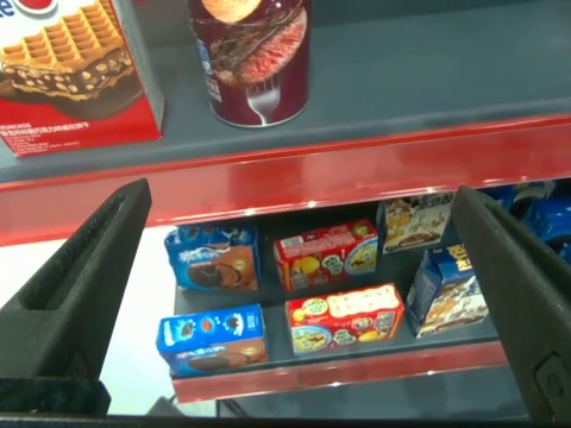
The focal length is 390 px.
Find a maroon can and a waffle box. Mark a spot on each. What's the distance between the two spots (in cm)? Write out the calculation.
Maroon can: at (252, 31), depth ≈ 19.2 cm
Waffle box: at (46, 63), depth ≈ 18.8 cm
Difference in the image plane ≈ 10.2 cm
Depth difference = 19.2 - 18.8 = 0.4 cm
Straight-line distance = √(difference in the image plane² + depth difference²) = √(10.2² + 0.4²) = 10.2 cm
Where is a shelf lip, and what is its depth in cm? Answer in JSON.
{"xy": [395, 366], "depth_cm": 51.3}
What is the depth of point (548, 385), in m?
0.082
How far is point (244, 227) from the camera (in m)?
0.532
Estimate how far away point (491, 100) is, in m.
0.239
